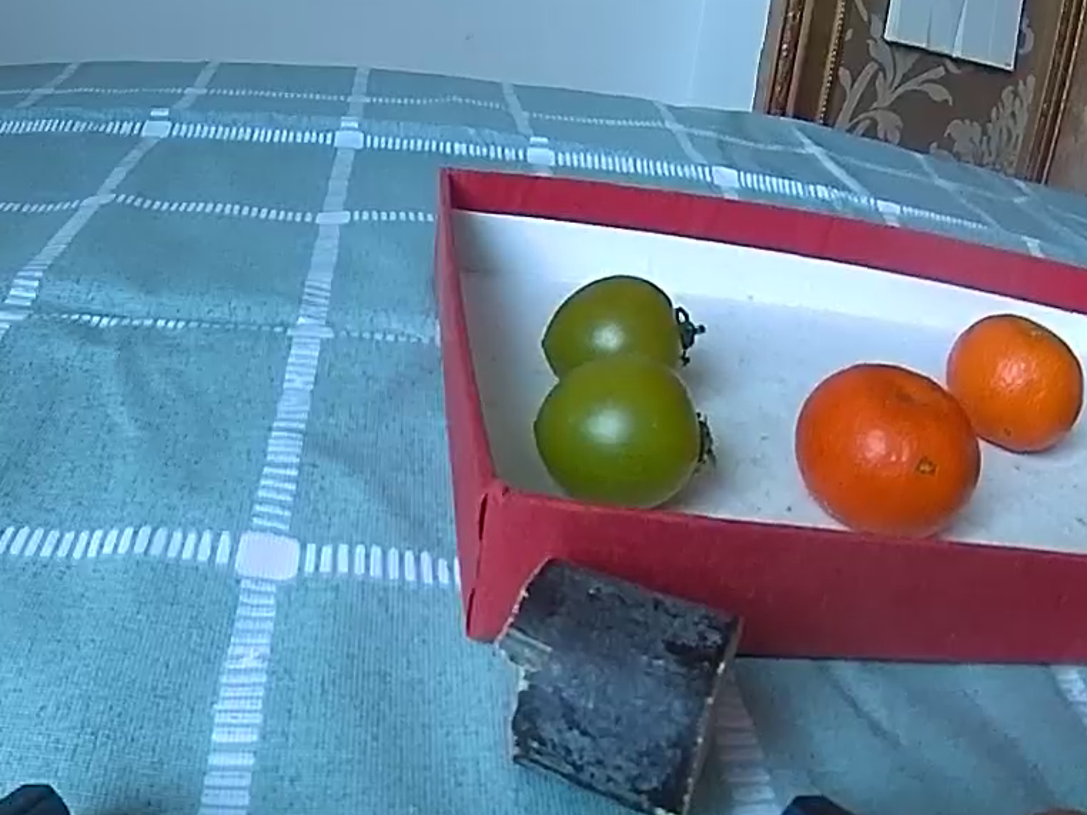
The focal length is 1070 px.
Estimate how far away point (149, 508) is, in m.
0.23
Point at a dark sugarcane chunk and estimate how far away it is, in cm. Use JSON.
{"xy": [618, 661], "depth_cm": 15.6}
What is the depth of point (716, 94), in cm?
86.0
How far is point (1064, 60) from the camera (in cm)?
87.4
